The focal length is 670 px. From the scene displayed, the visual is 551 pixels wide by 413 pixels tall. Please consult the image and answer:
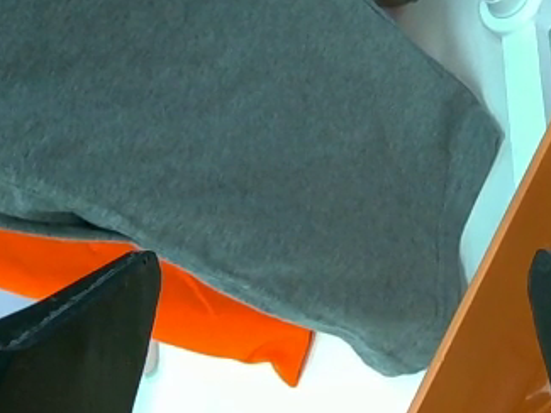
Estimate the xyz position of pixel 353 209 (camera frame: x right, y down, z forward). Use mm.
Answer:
(48, 1, 407)

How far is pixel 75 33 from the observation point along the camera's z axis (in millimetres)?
312

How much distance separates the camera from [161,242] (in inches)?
12.69

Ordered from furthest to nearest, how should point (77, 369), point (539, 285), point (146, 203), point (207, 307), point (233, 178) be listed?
1. point (207, 307)
2. point (233, 178)
3. point (146, 203)
4. point (539, 285)
5. point (77, 369)

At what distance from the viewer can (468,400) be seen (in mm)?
302

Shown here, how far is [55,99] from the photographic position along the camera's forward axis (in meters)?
0.306

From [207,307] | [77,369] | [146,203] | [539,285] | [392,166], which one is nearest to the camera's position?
[77,369]

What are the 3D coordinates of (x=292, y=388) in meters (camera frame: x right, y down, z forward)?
(0.015, 0.155, 0.575)

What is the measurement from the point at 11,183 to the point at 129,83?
80 millimetres

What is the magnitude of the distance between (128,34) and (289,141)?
0.355ft

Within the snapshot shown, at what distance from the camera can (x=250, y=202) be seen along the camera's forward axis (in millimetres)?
357

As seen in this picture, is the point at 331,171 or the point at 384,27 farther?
the point at 384,27

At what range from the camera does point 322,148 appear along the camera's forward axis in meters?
0.403

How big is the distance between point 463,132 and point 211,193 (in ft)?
0.717

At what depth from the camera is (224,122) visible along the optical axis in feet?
1.189

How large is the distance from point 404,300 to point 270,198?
11.4 cm

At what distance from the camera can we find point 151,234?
1.044 feet

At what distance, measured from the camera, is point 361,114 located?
430 millimetres

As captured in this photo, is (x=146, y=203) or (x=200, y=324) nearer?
(x=146, y=203)

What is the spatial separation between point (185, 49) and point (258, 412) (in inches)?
14.21

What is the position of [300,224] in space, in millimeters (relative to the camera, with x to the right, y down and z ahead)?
(15, 10, 375)

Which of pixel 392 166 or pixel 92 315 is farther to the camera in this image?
pixel 392 166

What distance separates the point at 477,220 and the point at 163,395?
0.400 metres
